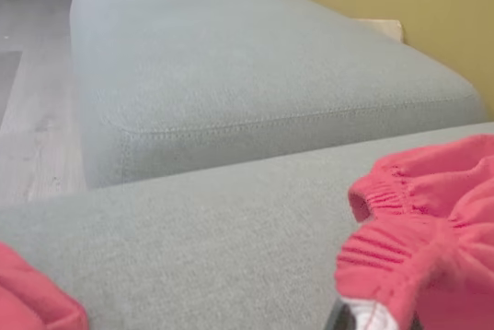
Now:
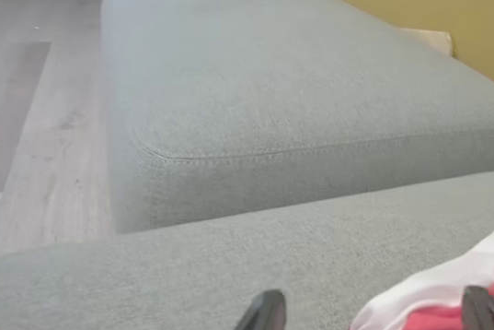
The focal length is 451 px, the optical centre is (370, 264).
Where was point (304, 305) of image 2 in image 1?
[241, 219]
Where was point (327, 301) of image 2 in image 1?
[260, 216]
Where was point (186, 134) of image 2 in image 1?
[150, 113]
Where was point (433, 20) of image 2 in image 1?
[385, 10]
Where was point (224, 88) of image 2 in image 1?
[185, 73]
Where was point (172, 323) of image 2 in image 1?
[134, 234]
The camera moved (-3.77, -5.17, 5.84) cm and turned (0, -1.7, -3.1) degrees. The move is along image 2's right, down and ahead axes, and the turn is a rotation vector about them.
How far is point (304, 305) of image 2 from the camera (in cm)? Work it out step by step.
Same point in image 1: (241, 219)
Lens distortion: small
Corrected for the turn = (241, 219) rotated by (0, 1.7, 3.1) degrees = (258, 213)
Shift in y = 213 - 305 = -92 px
Pixels from centre = 213 - 264 = -51 px
Depth = (focal length · move down - pixels from centre · move ahead) / shift = (451 · (-5.17) - (-51) · 5.84) / (-92) = (-2331.67 - (-297.84)) / (-92) = -2033.83 / (-92) = 22.1 cm
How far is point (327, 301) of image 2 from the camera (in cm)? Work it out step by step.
Same point in image 1: (260, 216)
Lens distortion: small
Corrected for the turn = (260, 216) rotated by (0, 1.7, 3.1) degrees = (277, 211)
Shift in y = 211 - 301 = -90 px
Pixels from centre = 211 - 264 = -53 px
Depth = (focal length · move down - pixels from centre · move ahead) / shift = (451 · (-5.17) - (-53) · 5.84) / (-90) = (-2331.67 - (-309.52)) / (-90) = -2022.15 / (-90) = 22.5 cm
